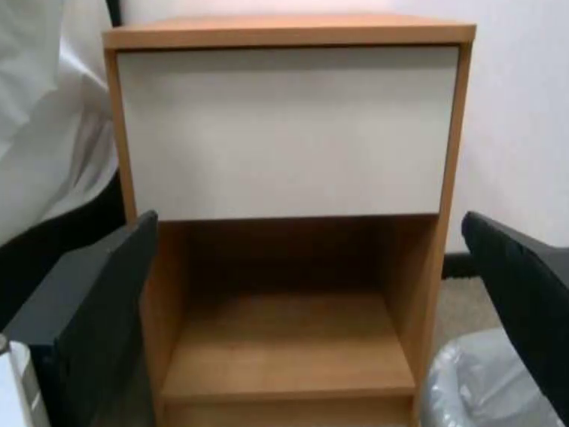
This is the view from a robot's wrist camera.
Is point (133, 407) more remote from the camera than point (438, 28)? Format: JSON
=> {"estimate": true}
Judging by depth only, is point (509, 219) nearer to the viewer than point (416, 211)? Format: JSON
=> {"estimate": false}
is point (162, 60) further away than 200 mm from cam
Format: JSON
=> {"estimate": true}
For the log: distance between point (133, 407) and point (509, 219) (millimetres)? Format: JSON
=> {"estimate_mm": 809}
Find the depth of point (159, 62). In millimetres, please. Format: JSON
=> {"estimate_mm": 382}
